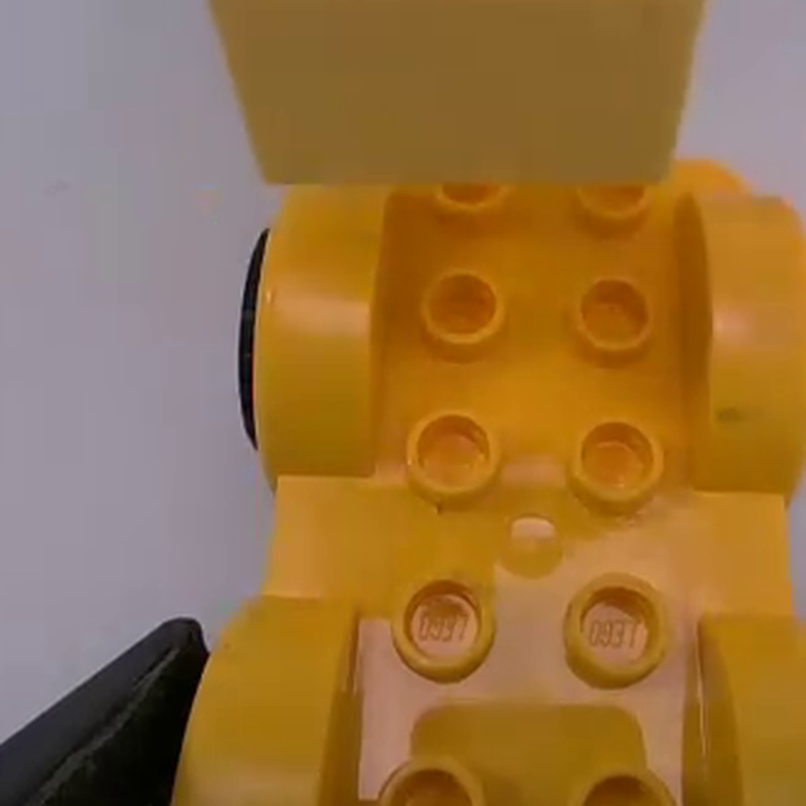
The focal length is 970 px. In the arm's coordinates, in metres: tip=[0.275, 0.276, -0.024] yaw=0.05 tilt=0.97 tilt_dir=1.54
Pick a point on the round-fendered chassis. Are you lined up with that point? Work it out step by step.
Round-fendered chassis: pixel (315, 549)
Going straight down, the gripper lands at: (526, 671)
Error right in the picture: about -0.021 m
Error up in the picture: about 0.009 m
Picture right, in the arm's axes = (cos(yaw), sin(yaw)) = (cos(0.05), sin(0.05)) = (0.999, 0.050)
Picture up, in the arm's axes = (-sin(yaw), cos(yaw)) = (-0.050, 0.999)
Move = error right * picture right + error up * picture up = -0.021 * (0.999, 0.050) + 0.009 * (-0.050, 0.999) = (-0.021, 0.008) m
New position = tip + move = (0.275, 0.276) + (-0.021, 0.008) = (0.254, 0.284) m
Distance to move = sqrt((-0.021)^2 + 0.008^2) = 0.022 m
Lined up (within 0.02 m)? 0.022 >= 0.02, so no
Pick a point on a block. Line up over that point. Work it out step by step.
Block: pixel (453, 74)
Going straight down, the gripper lands at: (526, 671)
Error right in the picture: about -0.010 m
Error up in the picture: about 0.032 m
Picture right, in the arm's axes = (cos(yaw), sin(yaw)) = (cos(0.05), sin(0.05)) = (0.999, 0.050)
Picture up, in the arm's axes = (-sin(yaw), cos(yaw)) = (-0.050, 0.999)
Move = error right * picture right + error up * picture up = -0.010 * (0.999, 0.050) + 0.032 * (-0.050, 0.999) = (-0.012, 0.031) m
New position = tip + move = (0.275, 0.276) + (-0.012, 0.031) = (0.263, 0.307) m
Distance to move = sqrt((-0.012)^2 + 0.031^2) = 0.033 m
Already lined up (within 0.02 m)? 0.033 >= 0.02, so no
